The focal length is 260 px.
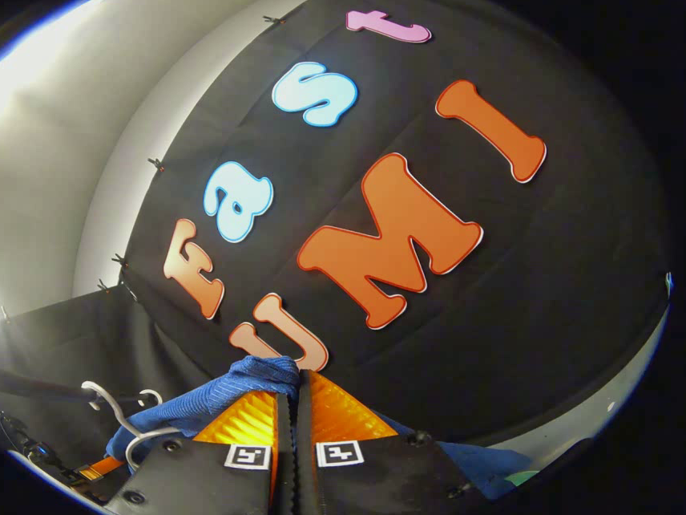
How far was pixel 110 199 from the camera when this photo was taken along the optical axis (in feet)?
2.89

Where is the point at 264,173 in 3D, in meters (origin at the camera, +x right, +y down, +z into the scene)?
(-0.219, -0.278, 0.683)

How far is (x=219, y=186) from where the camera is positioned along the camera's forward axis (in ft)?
2.37

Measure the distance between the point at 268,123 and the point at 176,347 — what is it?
94.0 centimetres

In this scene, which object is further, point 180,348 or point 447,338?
point 180,348

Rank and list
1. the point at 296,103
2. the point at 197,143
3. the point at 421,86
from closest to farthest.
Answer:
the point at 421,86 < the point at 296,103 < the point at 197,143

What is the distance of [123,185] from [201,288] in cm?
79.4

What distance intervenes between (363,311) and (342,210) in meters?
0.29

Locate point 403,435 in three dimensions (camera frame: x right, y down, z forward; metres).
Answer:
(0.026, 0.070, 0.069)

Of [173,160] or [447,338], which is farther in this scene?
[173,160]

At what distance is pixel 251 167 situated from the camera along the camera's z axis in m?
0.69

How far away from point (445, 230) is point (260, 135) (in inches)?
23.80

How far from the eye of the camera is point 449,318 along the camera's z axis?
0.61 m

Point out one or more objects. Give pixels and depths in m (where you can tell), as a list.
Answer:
- blue garment [243,379]: 0.113 m
- hanger hook [110,402]

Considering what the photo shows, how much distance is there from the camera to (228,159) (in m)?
0.71

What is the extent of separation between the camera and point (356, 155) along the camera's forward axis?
599 millimetres

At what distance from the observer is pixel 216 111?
2.331ft

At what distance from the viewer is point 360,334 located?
2.194 feet
